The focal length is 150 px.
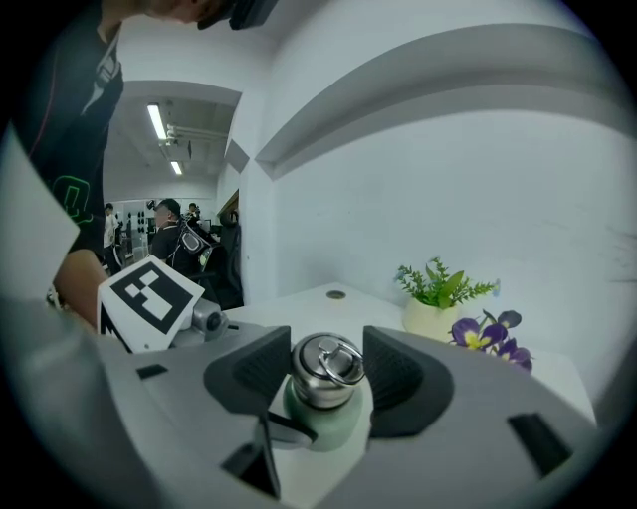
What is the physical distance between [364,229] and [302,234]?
38.4cm

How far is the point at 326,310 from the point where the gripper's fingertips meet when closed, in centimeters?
30.8

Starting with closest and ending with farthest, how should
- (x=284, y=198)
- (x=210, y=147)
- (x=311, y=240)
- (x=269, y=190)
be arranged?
(x=311, y=240), (x=284, y=198), (x=269, y=190), (x=210, y=147)

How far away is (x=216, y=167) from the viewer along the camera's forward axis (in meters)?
2.981

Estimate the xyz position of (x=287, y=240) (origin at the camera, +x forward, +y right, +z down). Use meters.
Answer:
(0.920, -0.231, -0.083)

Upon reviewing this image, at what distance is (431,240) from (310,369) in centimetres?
40.7

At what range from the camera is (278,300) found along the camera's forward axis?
43.1 cm

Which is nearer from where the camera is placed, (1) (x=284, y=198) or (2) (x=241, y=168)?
(1) (x=284, y=198)

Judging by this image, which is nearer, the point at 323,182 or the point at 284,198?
the point at 323,182

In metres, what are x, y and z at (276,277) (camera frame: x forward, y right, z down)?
(1.092, -0.361, 0.186)

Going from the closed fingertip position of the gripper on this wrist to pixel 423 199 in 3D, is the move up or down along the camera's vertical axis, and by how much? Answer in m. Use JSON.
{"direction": "up", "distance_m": 0.199}

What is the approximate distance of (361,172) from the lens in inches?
19.02

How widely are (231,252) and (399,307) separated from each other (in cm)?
127.2

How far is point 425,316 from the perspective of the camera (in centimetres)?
26.4

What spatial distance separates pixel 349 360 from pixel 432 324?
27.0 centimetres

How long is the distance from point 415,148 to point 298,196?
1.997ft

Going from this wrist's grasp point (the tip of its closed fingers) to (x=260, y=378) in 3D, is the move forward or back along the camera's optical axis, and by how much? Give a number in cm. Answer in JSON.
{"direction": "back", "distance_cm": 4.6}

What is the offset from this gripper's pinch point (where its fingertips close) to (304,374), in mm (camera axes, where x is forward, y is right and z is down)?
(-23, -6, 28)

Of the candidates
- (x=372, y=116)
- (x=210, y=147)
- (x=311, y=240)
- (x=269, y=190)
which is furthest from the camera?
(x=210, y=147)

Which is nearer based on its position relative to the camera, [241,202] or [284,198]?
[284,198]

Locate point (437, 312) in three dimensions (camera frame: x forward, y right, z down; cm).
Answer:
(25.1, 23.0, 12.1)

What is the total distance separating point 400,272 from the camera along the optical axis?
344 millimetres

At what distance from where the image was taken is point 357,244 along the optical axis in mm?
528

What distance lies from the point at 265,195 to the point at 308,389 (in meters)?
1.163

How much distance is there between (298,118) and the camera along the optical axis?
1.756 feet

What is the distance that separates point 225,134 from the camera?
224.0cm

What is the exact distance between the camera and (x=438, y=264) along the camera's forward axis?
286 mm
